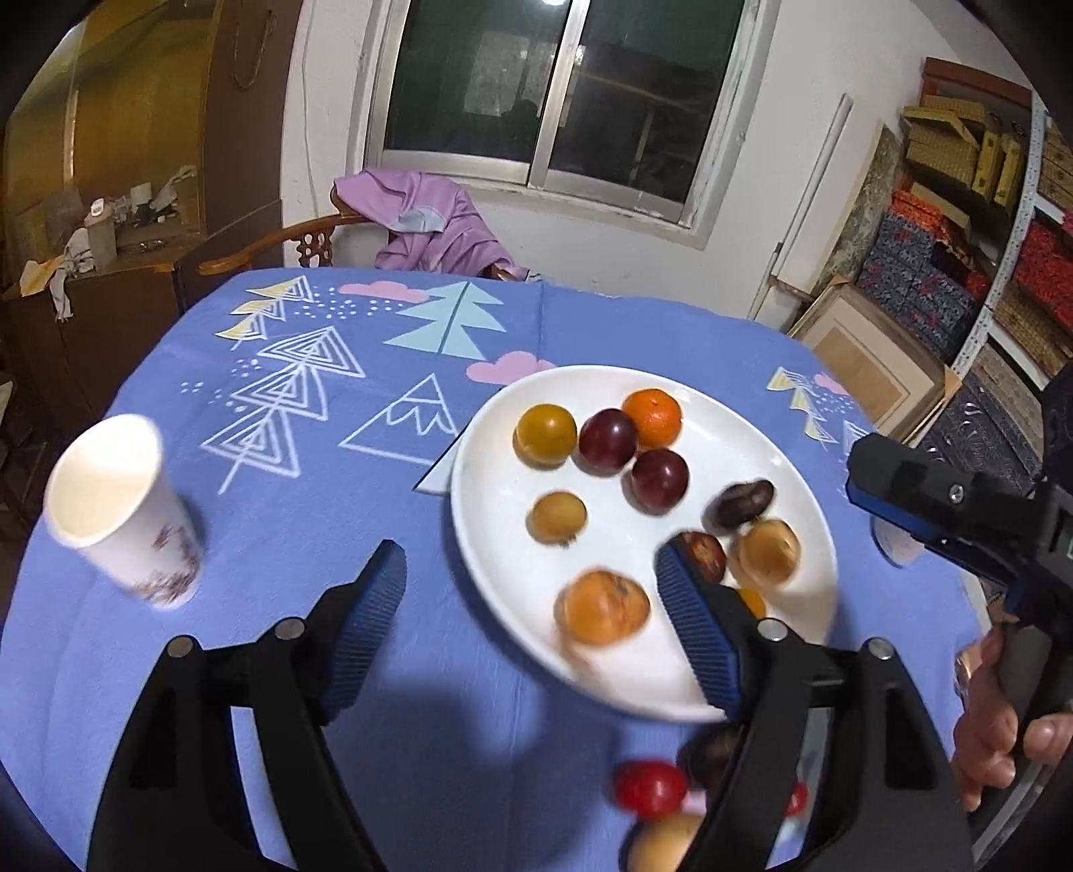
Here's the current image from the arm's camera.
Is it the yellow fruit located at (x=545, y=432) or the purple cloth located at (x=429, y=222) that's farther from the camera? Return JSON.
Answer: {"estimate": "purple cloth"}
Tell me how wide the yellow fruit located at (x=545, y=432) is. Use centimetres. Roughly is fine. Return JSON.
Answer: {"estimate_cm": 4}
the small tan fruit located at (x=556, y=516), width
Use centimetres. Roughly is fine. Return JSON.
Answer: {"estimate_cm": 3}
What's the depth of the small tan fruit located at (x=556, y=516) in this frame (centimetres)? Roughly is fine. Return JSON.
Answer: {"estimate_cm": 21}
How far does the camera sit from the white plate located at (x=483, y=536) (centimetres)? Roughly is fine. Return JSON.
Answer: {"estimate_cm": 20}
